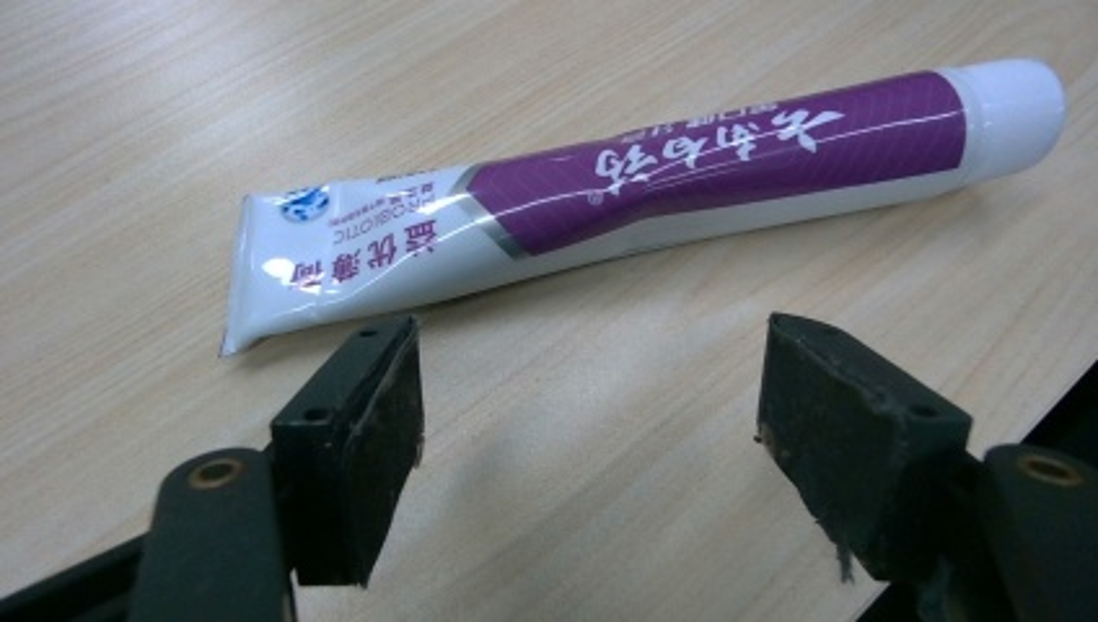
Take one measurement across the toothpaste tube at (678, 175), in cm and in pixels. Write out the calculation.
Actual size ≈ 19.7 cm
Endpoints: (233, 276), (1059, 90)
Size in the image = √((1059 - 233)² + (276 - 90)²) = 847 px
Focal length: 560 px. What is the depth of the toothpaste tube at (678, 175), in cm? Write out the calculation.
Distance = focal length · actual size / size in the image = 560 · 19.7 / 847 = 13.0 cm
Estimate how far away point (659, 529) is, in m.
0.116
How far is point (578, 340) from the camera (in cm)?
13.7
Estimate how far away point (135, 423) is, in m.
0.135
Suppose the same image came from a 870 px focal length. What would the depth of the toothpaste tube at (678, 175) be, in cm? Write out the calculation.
Distance = focal length · actual size / size in the image = 870 · 19.7 / 847 = 20.2 cm
